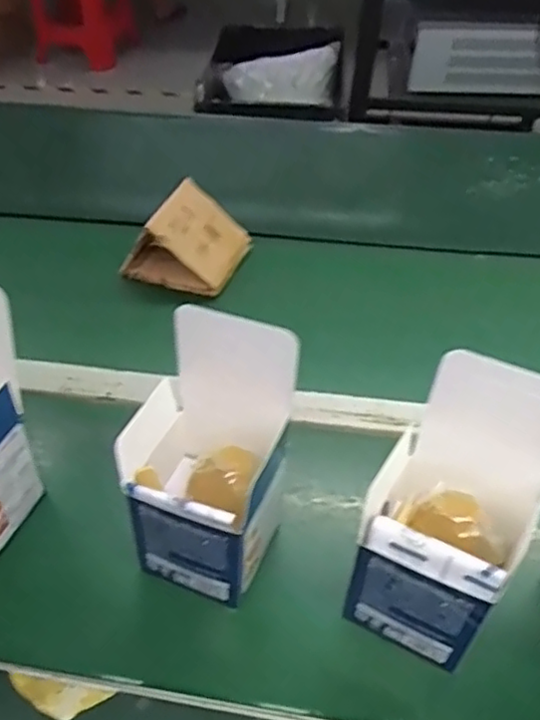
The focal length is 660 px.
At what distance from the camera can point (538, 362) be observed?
872mm

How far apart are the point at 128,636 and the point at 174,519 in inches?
4.71

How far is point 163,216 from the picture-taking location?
2.338 feet

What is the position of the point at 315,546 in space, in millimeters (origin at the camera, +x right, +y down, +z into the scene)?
(34, 144, 496)

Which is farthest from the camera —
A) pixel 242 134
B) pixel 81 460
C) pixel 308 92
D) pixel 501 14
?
pixel 308 92

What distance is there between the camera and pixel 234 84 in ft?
8.664

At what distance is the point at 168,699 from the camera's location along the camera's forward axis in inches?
15.36

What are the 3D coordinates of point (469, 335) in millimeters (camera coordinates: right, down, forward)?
(248, -26, 863)

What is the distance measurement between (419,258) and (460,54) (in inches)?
58.30

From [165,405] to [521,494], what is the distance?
0.228 metres

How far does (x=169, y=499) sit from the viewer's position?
397 mm

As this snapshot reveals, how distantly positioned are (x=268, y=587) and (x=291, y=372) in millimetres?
177

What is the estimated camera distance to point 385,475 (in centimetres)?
39.3

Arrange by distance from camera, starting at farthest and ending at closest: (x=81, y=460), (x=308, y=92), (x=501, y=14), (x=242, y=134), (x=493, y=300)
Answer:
(x=308, y=92) → (x=501, y=14) → (x=242, y=134) → (x=493, y=300) → (x=81, y=460)

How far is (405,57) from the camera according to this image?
221.5 centimetres

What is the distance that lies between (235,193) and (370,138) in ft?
0.682

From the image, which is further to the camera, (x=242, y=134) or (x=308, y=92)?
(x=308, y=92)

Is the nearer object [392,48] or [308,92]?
[392,48]

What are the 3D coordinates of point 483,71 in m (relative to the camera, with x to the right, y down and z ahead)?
(0.597, -0.806, 2.063)

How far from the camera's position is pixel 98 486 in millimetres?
672

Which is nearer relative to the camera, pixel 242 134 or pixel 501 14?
pixel 242 134

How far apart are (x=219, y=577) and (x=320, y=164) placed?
29.14 inches

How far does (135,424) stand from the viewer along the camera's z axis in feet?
1.348
